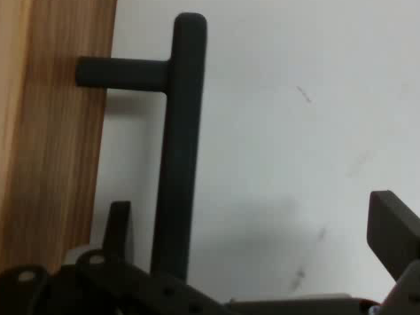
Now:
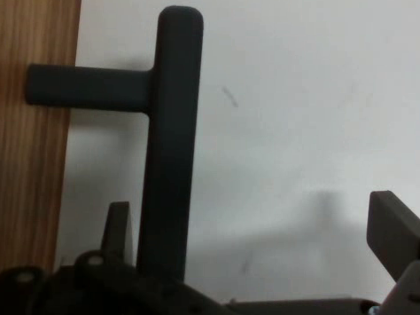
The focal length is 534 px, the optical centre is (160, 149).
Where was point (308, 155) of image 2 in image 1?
[372, 142]
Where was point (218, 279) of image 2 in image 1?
[297, 243]
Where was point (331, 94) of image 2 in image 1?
[390, 92]
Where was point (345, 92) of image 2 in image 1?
[401, 90]
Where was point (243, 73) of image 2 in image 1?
[315, 75]
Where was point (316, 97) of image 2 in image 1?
[378, 94]
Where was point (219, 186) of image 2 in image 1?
[296, 167]
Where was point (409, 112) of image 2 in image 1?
out of view
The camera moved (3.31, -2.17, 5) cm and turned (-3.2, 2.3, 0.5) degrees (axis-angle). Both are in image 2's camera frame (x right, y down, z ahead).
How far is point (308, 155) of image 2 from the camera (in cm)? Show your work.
Match in image 1: (372, 142)
Lens distortion: small
Without the rotation = (372, 142) rotated by (3.2, -2.3, -0.5) degrees = (348, 111)
Shift in y = 111 − 155 = -44 px
Pixels from centre = 111 − 149 = -38 px
Depth = (focal length × move down − pixels from centre × move ahead) / shift = (534 × (-2.17) − (-38) × 5) / (-44) = (-1158.78 − (-190)) / (-44) = -968.78 / (-44) = 22.0 cm
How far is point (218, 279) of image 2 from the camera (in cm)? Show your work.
Match in image 1: (297, 243)
Lens distortion: small
Without the rotation = (297, 243) rotated by (3.2, -2.3, -0.5) degrees = (274, 211)
Shift in y = 211 − 279 = -68 px
Pixels from centre = 211 − 149 = 62 px
Depth = (focal length × move down − pixels from centre × move ahead) / shift = (534 × (-2.17) − 62 × 5) / (-68) = (-1158.78 − 310) / (-68) = -1468.78 / (-68) = 21.6 cm
